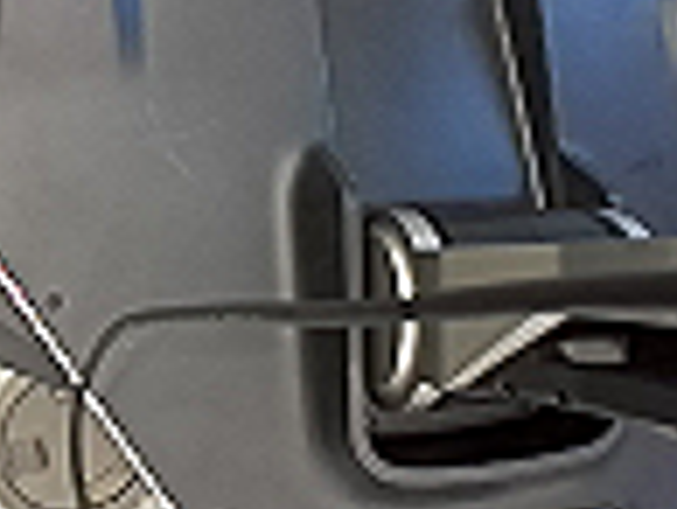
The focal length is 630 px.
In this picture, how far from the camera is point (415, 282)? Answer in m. 0.350
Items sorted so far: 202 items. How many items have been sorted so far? 202 items
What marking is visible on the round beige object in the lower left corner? Dark curved lines
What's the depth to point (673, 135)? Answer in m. 0.552
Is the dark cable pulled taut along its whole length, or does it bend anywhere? The dark cable bends downward toward the lower left.
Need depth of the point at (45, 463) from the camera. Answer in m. 0.613
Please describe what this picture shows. The picture is a blurry close-up of a grey surface with a dark-edged recess holding a beige and black object, a dark cable running across it, and part of a round beige object in the lower left corner.
